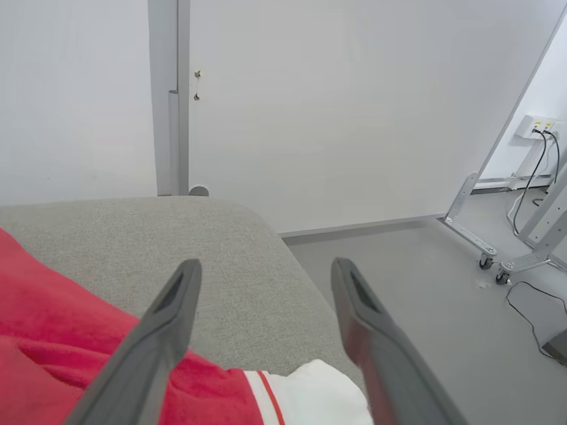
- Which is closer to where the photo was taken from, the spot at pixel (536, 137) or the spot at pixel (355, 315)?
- The spot at pixel (355, 315) is in front.
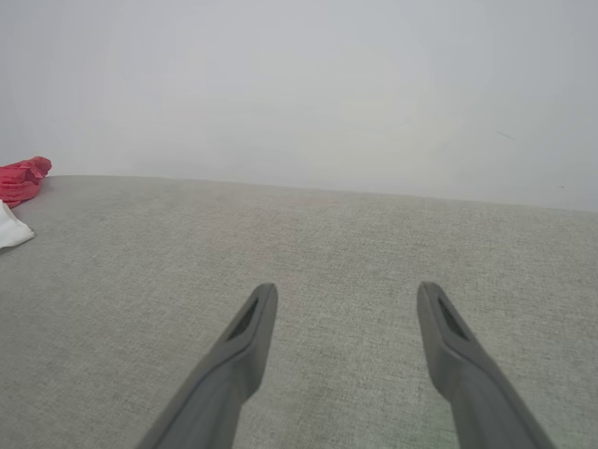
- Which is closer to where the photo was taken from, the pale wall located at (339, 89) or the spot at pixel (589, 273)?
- The spot at pixel (589, 273) is in front.
